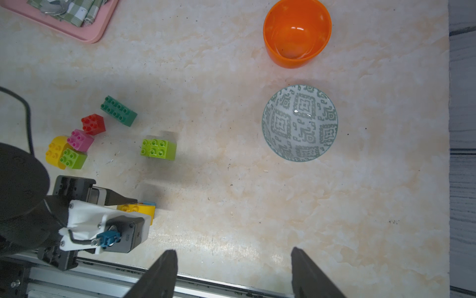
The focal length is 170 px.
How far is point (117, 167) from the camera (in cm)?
34.8
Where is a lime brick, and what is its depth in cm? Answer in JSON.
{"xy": [158, 149], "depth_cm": 30.8}
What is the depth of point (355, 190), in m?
0.294
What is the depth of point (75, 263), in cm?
20.0
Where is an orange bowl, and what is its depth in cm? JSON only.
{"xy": [296, 34], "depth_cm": 30.5}
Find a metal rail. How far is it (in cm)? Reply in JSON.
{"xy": [206, 282], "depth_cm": 31.4}
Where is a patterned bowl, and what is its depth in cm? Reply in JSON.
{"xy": [300, 123], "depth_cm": 29.8}
